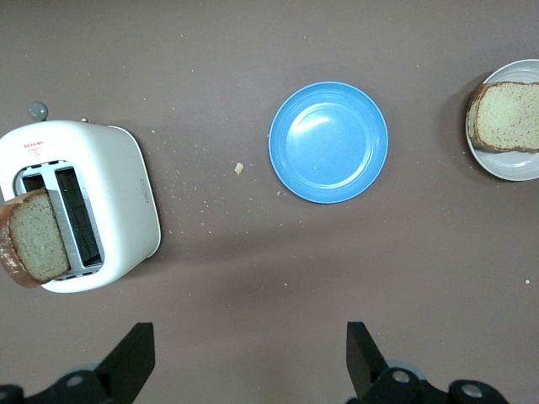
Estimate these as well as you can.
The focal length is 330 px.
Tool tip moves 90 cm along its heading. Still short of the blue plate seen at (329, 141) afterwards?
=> No
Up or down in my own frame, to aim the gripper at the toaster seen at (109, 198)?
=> up
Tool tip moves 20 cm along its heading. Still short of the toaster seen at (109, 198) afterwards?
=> Yes
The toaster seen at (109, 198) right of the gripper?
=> No
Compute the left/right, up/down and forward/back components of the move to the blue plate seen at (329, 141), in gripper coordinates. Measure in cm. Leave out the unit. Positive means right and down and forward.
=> 10.7, -13.6, 40.3
